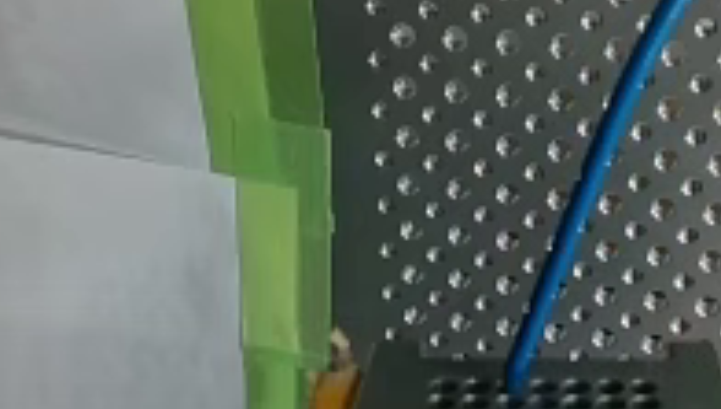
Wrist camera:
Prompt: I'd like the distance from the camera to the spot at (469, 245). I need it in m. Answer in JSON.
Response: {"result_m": 0.439}

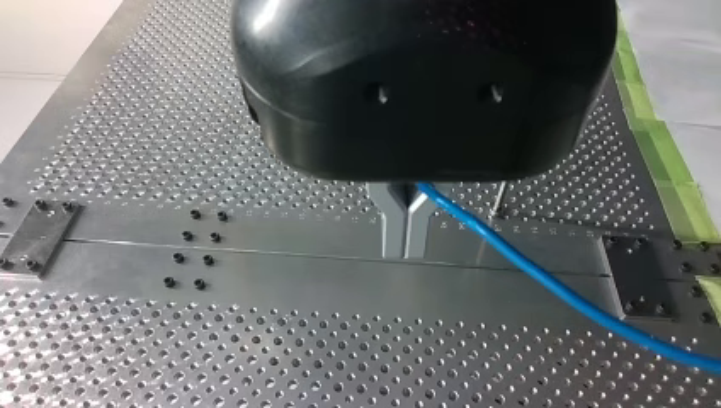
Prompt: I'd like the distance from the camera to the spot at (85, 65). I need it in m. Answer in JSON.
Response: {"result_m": 0.758}

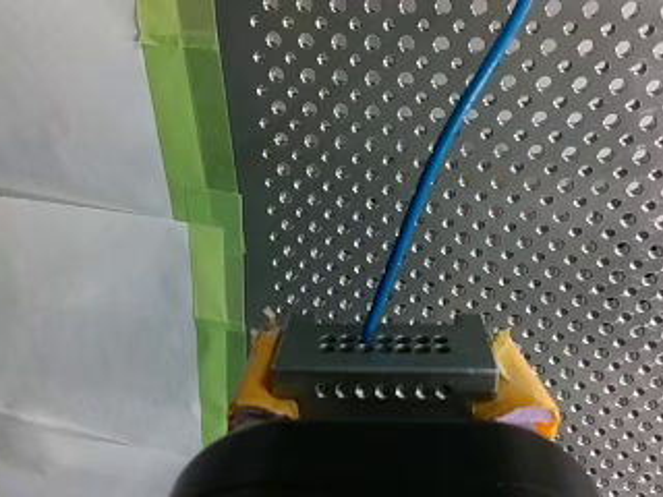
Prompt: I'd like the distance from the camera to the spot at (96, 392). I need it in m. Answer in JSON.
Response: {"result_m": 0.563}

